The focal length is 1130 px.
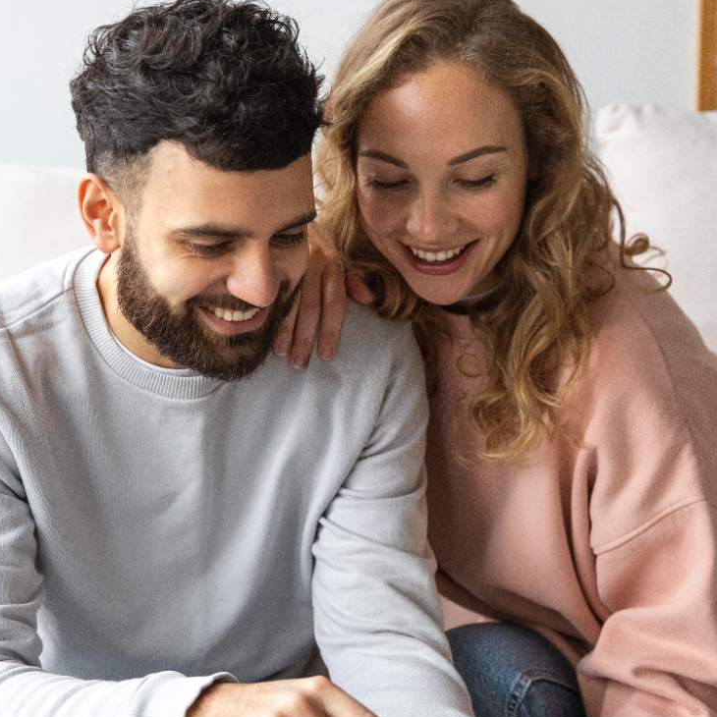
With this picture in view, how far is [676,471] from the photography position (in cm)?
116

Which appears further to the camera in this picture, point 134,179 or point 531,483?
point 531,483

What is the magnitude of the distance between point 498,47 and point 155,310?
16.9 inches

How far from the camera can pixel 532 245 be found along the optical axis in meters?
1.21

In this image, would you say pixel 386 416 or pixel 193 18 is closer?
pixel 193 18

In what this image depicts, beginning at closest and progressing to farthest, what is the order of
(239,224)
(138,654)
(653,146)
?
(239,224)
(138,654)
(653,146)

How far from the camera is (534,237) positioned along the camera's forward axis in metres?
1.21

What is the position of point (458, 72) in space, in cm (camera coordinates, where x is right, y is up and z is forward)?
(10, 28, 111)

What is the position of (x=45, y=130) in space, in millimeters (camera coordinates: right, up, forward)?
(-524, 382, 1903)

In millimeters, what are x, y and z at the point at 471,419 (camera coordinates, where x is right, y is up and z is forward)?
(127, -69, 1261)

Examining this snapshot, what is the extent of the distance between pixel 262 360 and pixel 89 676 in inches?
15.2

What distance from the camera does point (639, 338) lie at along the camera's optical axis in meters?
1.19

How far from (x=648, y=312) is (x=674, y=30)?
3.02 ft

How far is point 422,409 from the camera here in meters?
1.22

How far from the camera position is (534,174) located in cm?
121

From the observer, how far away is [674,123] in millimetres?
1622

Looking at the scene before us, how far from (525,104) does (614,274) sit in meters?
0.22

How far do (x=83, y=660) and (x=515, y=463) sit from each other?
0.50 meters

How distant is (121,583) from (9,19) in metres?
1.10

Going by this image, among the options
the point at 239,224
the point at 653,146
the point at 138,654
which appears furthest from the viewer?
the point at 653,146

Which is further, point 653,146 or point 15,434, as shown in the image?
point 653,146

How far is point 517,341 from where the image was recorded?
1207 millimetres

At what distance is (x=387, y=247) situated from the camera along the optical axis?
1.19 metres
